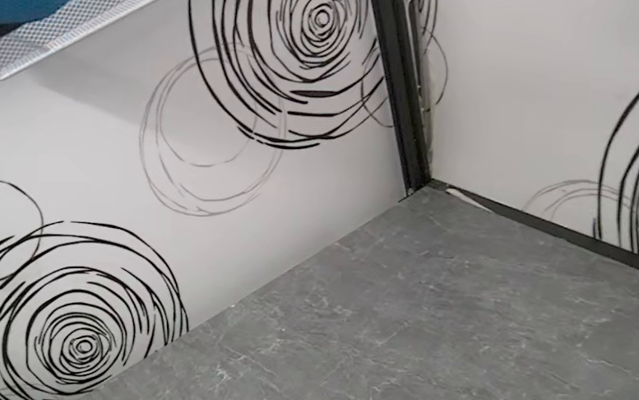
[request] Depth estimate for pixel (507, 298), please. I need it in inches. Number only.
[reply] 23.5
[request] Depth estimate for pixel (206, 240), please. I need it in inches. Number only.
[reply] 29.5
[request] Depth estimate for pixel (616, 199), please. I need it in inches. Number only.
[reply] 25.5
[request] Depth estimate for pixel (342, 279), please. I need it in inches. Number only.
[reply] 27.4
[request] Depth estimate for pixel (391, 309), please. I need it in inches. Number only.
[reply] 24.6
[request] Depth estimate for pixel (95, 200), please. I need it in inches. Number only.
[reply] 25.9
